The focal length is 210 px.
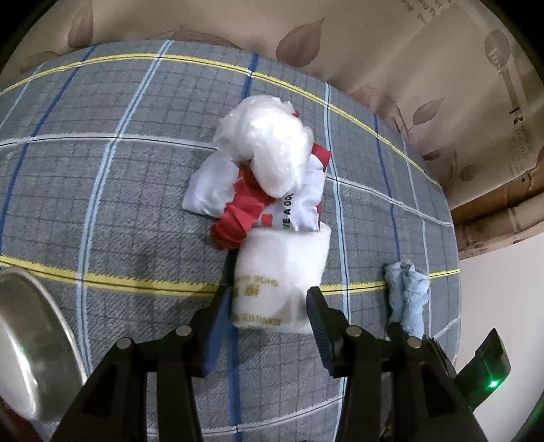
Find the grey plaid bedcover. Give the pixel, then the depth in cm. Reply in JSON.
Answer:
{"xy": [101, 190], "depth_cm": 10.9}

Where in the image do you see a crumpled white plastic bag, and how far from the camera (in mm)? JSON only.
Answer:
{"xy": [268, 149], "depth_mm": 108}

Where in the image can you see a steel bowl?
(30, 343)

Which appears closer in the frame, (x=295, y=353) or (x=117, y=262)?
(x=117, y=262)

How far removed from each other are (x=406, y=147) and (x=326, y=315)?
399 mm

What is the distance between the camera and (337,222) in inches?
7.50

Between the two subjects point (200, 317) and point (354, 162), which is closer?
point (200, 317)

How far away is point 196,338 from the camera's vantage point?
7.3 centimetres

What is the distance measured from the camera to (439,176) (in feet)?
1.38

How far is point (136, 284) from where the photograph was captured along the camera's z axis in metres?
0.11

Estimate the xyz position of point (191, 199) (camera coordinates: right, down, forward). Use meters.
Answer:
(-0.050, -0.023, 0.130)

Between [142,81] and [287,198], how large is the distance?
0.18 metres

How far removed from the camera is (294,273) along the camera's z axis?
0.12 meters

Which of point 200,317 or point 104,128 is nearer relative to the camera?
point 200,317

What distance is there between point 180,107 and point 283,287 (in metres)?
0.17

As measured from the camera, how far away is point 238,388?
116 millimetres

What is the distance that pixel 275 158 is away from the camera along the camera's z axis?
0.358 feet

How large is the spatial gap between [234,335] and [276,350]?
34 mm

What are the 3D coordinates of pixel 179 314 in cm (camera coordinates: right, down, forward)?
(-5.6, 5.0, 11.6)

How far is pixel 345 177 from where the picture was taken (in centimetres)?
21.2
